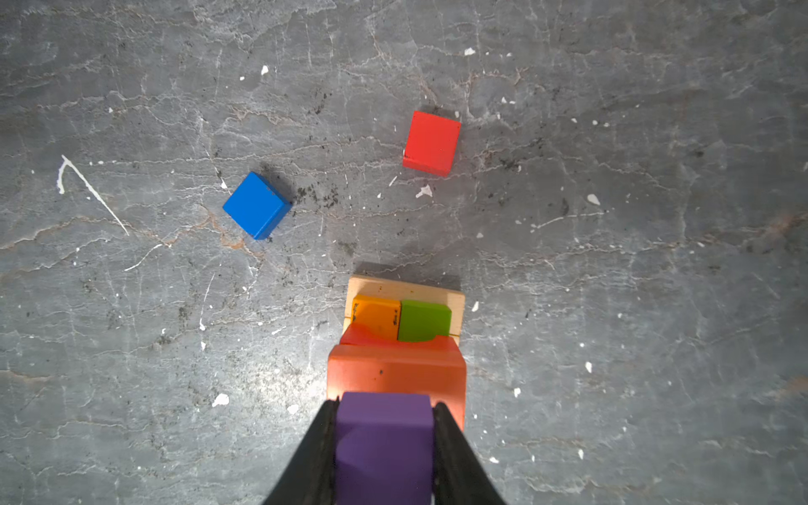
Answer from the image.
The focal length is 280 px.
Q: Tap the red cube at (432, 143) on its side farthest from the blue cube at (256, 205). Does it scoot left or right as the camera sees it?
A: left
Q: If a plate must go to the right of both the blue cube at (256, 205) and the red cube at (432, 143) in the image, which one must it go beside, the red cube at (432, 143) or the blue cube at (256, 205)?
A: the red cube
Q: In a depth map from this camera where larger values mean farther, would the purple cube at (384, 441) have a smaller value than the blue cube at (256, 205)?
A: yes
